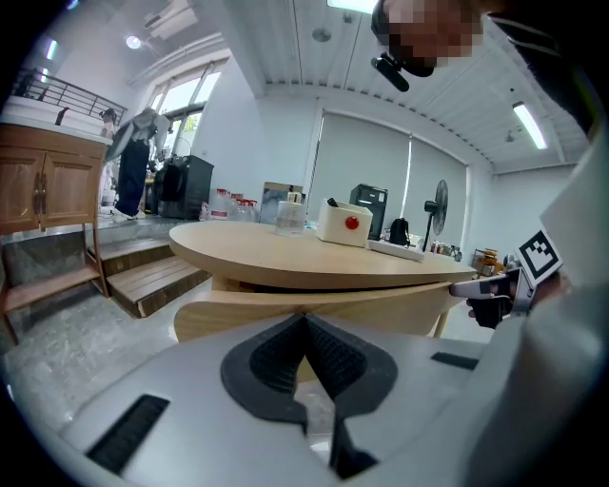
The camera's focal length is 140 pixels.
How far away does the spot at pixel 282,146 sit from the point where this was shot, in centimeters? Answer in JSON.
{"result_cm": 211.0}

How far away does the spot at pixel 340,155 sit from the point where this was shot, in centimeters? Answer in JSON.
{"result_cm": 223.1}

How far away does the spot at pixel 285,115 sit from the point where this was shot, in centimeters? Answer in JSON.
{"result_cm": 201.4}

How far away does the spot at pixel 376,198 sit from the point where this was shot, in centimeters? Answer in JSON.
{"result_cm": 163.6}

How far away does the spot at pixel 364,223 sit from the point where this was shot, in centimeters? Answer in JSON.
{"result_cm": 32.3}

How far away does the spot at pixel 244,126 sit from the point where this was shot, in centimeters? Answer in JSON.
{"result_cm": 205.9}

